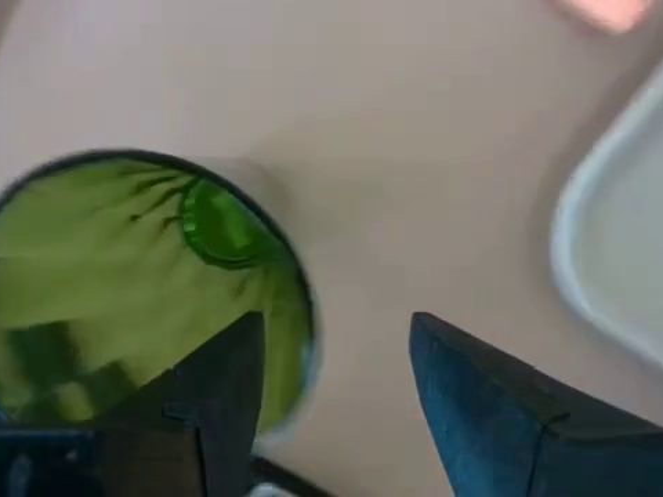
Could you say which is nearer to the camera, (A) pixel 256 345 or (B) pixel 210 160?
(A) pixel 256 345

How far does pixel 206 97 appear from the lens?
291 millimetres

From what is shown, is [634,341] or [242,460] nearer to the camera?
[242,460]

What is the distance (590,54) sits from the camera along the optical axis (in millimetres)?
271

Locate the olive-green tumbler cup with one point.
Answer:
(129, 282)

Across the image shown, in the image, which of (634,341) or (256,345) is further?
(634,341)

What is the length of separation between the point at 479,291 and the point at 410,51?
16.4cm

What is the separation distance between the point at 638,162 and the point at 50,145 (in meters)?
0.384

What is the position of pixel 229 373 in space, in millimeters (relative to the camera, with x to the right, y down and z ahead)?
(-17, 20, 71)

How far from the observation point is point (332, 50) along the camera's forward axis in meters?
0.281

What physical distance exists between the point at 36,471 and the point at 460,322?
12.35 inches

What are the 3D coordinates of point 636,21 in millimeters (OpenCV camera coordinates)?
(171, -128, 265)

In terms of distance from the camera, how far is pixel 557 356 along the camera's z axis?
31.8 cm

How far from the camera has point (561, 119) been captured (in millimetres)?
285

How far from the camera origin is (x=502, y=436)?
0.069 meters

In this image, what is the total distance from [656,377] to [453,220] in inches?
6.86

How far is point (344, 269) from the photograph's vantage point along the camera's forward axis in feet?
1.044

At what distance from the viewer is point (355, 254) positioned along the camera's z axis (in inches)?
12.40
